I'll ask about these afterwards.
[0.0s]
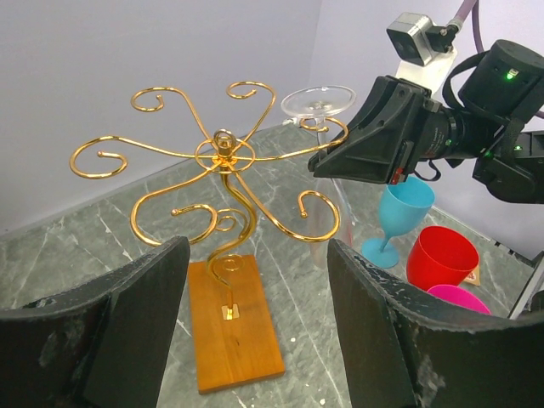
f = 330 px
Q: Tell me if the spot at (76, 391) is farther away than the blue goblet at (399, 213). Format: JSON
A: {"result": false}
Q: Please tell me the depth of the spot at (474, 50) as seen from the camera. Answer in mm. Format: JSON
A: {"result_mm": 633}
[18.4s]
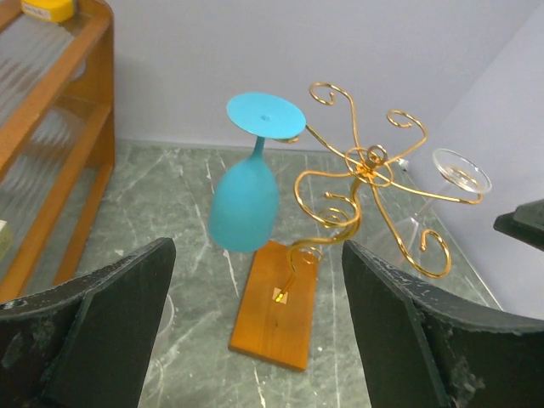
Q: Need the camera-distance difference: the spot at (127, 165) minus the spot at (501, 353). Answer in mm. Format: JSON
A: {"result_mm": 612}
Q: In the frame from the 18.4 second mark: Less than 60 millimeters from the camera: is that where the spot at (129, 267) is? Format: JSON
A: {"result": false}
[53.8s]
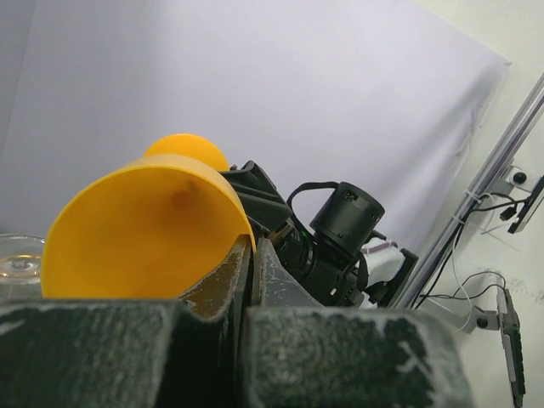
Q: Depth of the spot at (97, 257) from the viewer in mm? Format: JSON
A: {"result_mm": 155}
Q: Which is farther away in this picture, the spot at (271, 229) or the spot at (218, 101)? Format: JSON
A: {"result": "spot at (218, 101)"}
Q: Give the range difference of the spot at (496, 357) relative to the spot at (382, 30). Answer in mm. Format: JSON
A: {"result_mm": 314}
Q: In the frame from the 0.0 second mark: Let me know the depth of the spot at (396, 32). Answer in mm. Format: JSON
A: {"result_mm": 315}
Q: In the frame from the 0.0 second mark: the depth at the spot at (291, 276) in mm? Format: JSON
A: {"result_mm": 603}
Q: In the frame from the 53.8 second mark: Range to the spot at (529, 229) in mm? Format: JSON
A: {"result_mm": 913}
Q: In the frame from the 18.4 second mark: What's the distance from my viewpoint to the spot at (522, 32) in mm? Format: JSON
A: {"result_mm": 752}
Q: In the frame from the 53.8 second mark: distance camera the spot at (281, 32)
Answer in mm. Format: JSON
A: {"result_mm": 702}
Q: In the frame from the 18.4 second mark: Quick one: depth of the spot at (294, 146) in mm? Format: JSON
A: {"result_mm": 881}
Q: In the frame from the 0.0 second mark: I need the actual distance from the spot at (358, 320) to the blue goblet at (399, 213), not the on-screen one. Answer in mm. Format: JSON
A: {"result_mm": 474}
